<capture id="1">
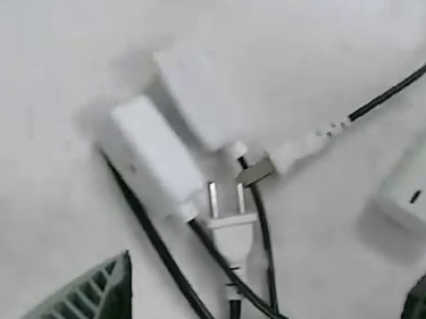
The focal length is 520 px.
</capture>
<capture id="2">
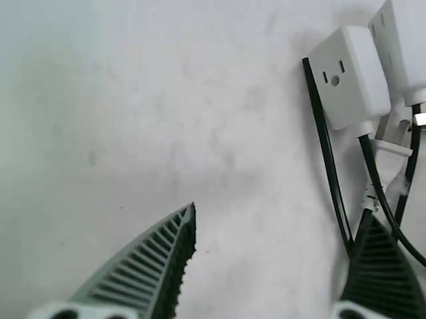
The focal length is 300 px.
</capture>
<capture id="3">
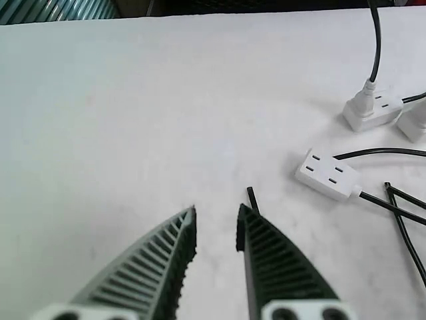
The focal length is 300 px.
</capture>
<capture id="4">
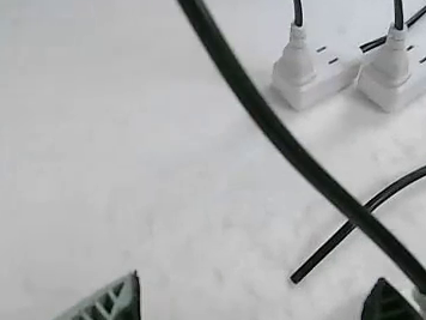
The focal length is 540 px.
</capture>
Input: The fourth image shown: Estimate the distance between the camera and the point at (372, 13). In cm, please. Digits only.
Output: 34.1
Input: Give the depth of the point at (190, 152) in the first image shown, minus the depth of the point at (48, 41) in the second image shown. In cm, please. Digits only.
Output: 4.3
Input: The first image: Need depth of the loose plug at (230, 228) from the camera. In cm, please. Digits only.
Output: 20.7
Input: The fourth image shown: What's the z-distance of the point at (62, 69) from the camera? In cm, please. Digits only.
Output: 32.2
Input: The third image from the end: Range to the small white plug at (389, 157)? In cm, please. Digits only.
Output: 14.9
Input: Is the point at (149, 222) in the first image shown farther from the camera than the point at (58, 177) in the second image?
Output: yes
